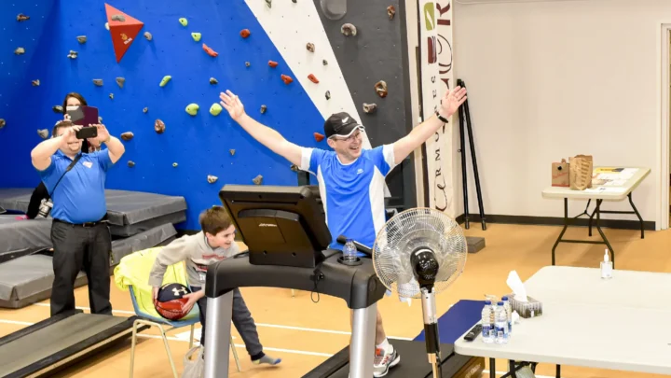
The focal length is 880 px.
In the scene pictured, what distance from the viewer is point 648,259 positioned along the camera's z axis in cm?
819

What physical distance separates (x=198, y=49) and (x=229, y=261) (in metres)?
6.05

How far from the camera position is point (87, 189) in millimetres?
6391

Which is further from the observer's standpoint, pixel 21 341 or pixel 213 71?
pixel 213 71

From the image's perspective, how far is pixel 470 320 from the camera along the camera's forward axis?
611 centimetres

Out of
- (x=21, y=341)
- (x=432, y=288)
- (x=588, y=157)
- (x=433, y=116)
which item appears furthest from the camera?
(x=588, y=157)

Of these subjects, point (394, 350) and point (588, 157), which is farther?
point (588, 157)

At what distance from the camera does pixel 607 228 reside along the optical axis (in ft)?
31.4

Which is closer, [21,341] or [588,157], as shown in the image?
[21,341]

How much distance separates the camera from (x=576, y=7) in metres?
9.30

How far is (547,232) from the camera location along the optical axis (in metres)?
9.51

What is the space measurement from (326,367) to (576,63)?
5658 mm

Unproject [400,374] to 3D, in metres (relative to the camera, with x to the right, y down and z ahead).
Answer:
(0.35, 1.00, 4.76)

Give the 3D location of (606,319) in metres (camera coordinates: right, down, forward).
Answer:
(1.23, 0.59, 4.01)

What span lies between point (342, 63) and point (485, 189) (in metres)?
2.65

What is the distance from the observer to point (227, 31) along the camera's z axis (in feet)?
31.0

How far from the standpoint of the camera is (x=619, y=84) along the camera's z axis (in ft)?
30.3

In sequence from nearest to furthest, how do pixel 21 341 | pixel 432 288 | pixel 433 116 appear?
pixel 432 288
pixel 433 116
pixel 21 341

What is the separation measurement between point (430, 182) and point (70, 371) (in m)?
3.73

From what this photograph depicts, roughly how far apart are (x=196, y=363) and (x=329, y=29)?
441 centimetres

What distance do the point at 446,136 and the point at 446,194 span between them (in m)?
0.57

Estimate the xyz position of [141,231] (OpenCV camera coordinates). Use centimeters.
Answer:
(-205, 45, 928)

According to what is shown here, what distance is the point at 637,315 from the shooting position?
13.3 feet
